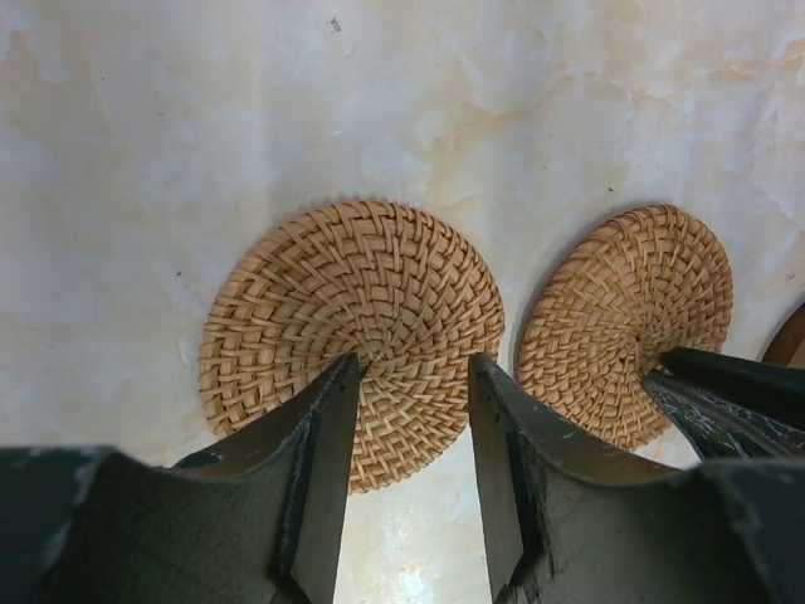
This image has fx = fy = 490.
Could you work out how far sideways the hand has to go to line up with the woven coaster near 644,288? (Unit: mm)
right by 90 mm
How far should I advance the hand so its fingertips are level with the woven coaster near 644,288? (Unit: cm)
about 4.6 cm
